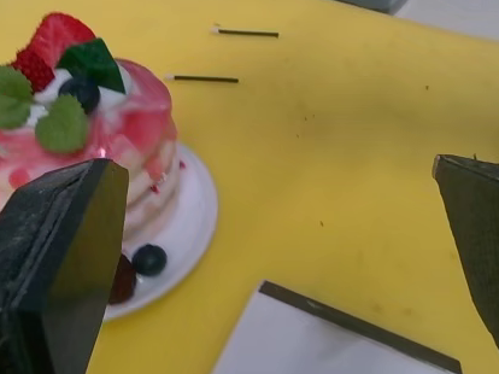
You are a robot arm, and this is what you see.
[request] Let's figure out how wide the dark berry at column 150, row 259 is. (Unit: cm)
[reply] ~1.4 centimeters
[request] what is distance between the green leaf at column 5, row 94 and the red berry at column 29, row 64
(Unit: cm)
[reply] ~1.4 centimeters
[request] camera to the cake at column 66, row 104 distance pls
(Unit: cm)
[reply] ~17.0 centimeters
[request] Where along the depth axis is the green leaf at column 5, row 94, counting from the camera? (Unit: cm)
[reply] ~17.4 centimeters
